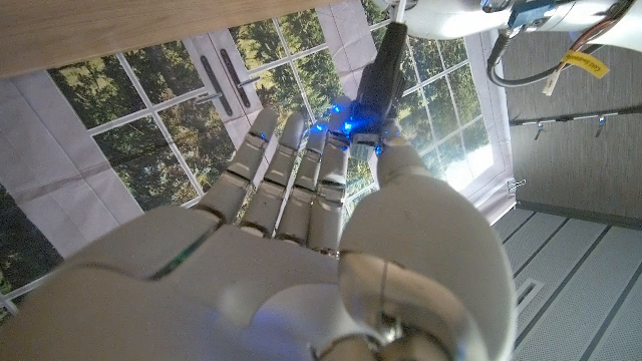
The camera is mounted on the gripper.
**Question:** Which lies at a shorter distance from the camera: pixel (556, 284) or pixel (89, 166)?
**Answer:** Looks like pixel (89, 166).

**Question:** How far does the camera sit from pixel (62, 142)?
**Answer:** It's about 42.0 centimeters away.

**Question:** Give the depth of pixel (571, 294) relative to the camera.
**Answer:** Looks like 130.5 centimeters.

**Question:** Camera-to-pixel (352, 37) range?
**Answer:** Roughly 63.0 centimeters from the viewpoint.

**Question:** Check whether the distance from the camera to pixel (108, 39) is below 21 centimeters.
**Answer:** No

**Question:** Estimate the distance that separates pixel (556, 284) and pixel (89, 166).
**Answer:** roughly 217.6 centimeters

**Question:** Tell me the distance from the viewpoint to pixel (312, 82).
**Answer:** It's roughly 59.7 centimeters from the lens.

